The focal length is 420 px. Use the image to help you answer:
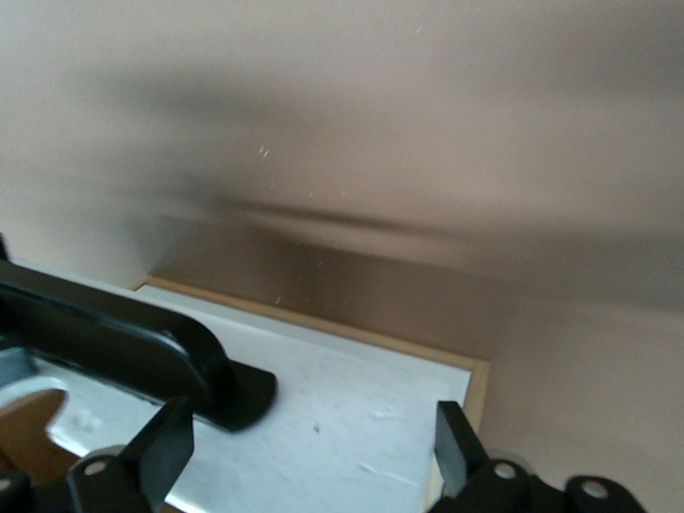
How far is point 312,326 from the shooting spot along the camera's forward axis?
0.34 metres

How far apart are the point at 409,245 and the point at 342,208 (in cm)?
5.0

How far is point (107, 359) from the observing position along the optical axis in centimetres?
24.3

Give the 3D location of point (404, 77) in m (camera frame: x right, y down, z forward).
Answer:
(0.031, -0.093, 0.213)

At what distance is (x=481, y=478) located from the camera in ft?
0.33

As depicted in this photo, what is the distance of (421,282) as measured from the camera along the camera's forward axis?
0.28 m

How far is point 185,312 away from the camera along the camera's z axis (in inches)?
14.23

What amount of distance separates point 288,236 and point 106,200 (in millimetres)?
191

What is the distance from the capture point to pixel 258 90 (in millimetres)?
251

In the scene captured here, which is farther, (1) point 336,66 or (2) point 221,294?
(2) point 221,294

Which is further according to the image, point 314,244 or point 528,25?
point 314,244

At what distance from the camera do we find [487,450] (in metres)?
0.35

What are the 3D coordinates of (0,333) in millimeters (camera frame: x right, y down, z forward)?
(-216, 48, 257)

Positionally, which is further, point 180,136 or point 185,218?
point 185,218

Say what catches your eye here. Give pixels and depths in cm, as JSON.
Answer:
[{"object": "white panel", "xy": [353, 417], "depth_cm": 24.8}]

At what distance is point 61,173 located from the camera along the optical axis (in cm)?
38.0

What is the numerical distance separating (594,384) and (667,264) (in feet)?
0.33

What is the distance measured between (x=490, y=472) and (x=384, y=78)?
18.8 cm
